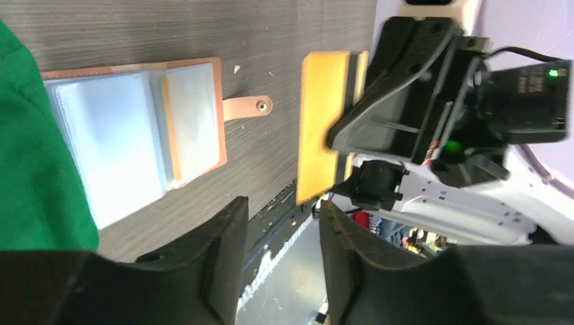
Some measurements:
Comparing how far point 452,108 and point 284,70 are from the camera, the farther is point 284,70.
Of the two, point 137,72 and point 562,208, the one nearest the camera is point 137,72.
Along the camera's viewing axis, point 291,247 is 53.1 cm out.
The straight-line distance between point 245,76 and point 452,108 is 19.8 cm.
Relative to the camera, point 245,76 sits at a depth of 30.7 cm.
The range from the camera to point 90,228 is 17.1 cm.
